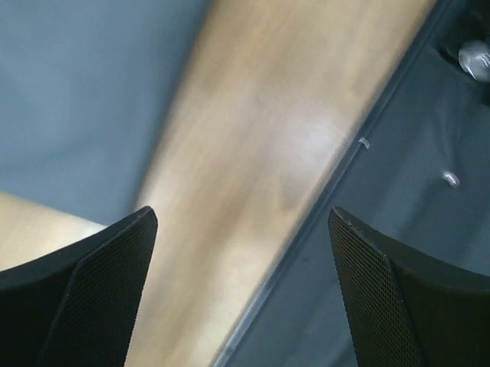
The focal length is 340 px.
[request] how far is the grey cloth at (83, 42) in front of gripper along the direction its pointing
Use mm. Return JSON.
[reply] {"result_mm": 143}
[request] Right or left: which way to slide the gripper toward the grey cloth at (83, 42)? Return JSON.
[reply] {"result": "left"}
